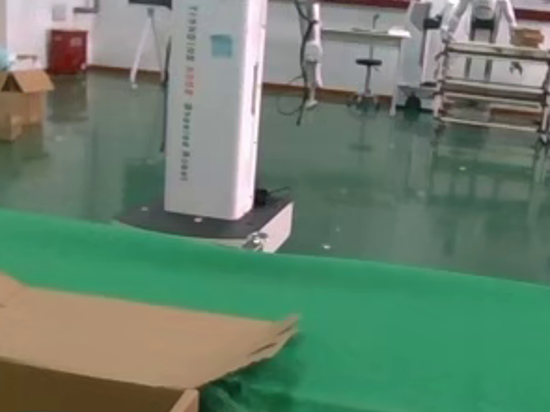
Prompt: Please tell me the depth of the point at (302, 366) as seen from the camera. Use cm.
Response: ~57.8 centimeters

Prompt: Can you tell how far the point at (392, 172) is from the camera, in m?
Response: ~4.744 meters

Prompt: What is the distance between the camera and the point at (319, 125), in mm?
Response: ~6005 millimeters

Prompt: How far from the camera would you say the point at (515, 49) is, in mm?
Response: ~6246 millimeters

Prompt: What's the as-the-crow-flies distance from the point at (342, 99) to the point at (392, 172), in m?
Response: ~2.546 meters

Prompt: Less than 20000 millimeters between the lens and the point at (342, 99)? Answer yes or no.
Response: yes

